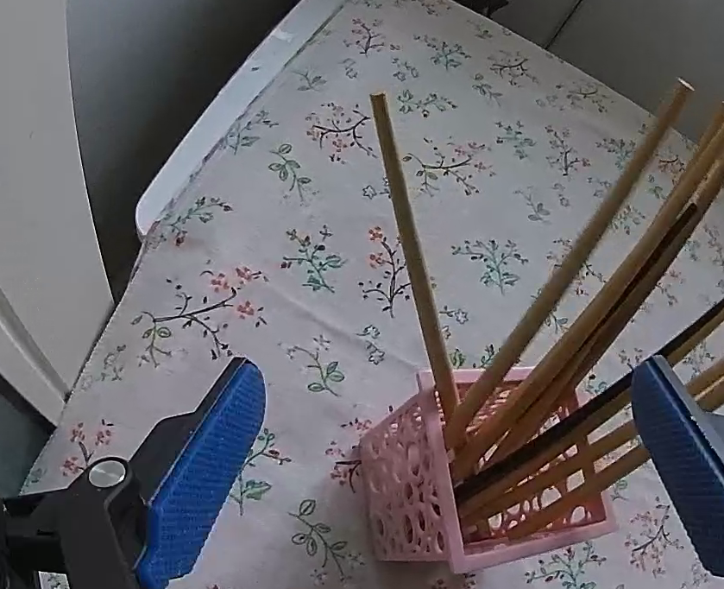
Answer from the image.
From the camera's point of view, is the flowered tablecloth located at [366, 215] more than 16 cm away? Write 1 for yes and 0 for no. 1
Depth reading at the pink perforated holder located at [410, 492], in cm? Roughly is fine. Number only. 21
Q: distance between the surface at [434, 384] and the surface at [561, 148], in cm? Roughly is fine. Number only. 33
